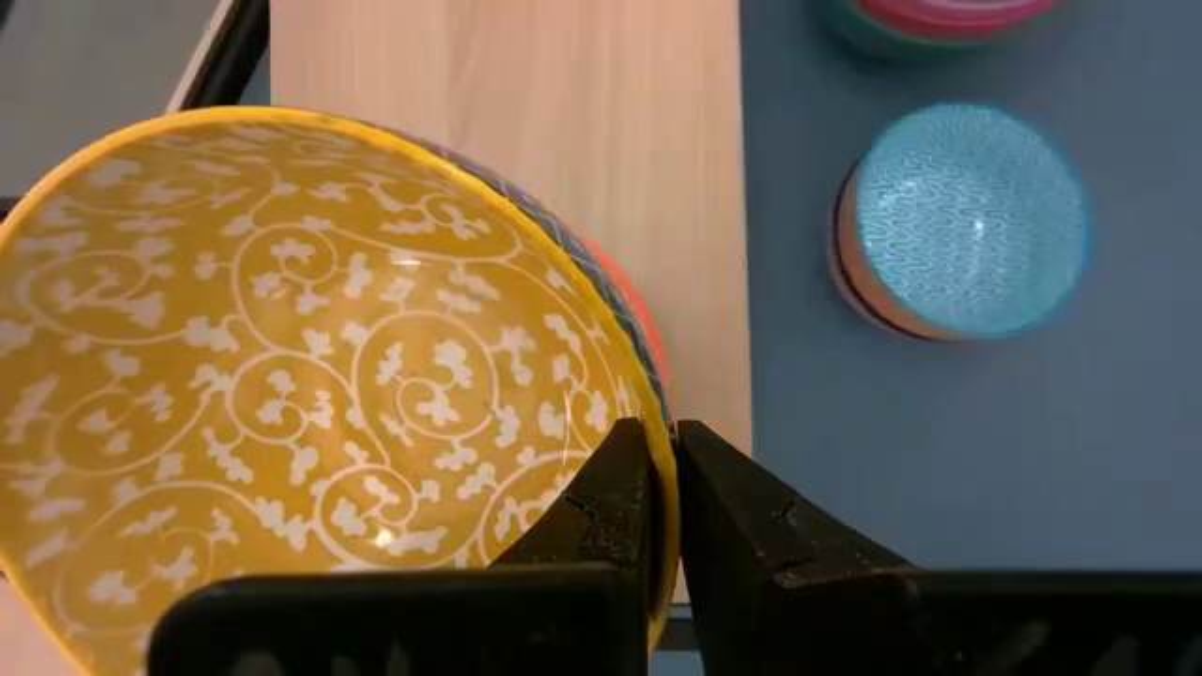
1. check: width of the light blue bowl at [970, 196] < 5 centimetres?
No
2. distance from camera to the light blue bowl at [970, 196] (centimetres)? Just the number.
29.3
